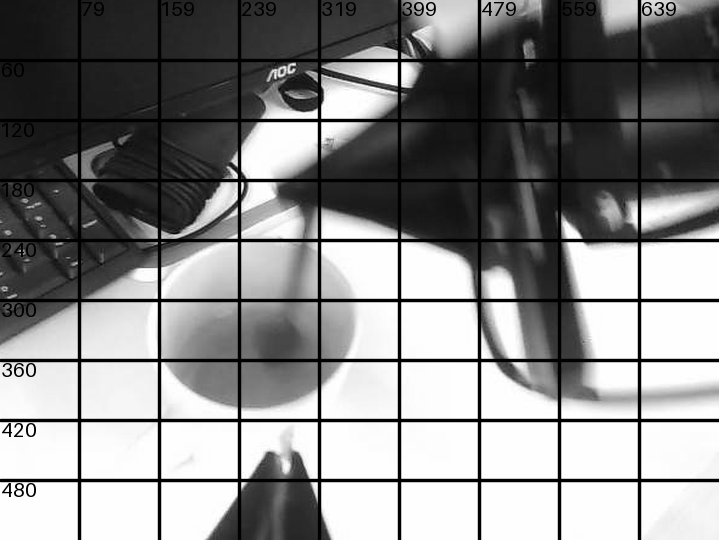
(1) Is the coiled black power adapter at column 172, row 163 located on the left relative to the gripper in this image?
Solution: yes
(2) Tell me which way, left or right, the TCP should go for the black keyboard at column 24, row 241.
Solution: left
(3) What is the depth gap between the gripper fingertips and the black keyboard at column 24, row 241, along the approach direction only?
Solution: 23.5 centimeters
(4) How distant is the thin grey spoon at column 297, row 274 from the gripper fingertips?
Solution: 16.3 centimeters
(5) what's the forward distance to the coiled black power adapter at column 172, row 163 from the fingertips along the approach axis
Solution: 30.5 centimeters
